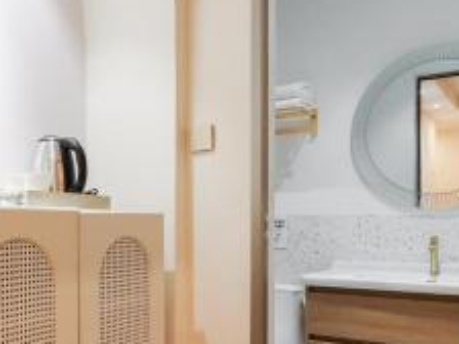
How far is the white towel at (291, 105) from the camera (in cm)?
276.9
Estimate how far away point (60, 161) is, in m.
1.499
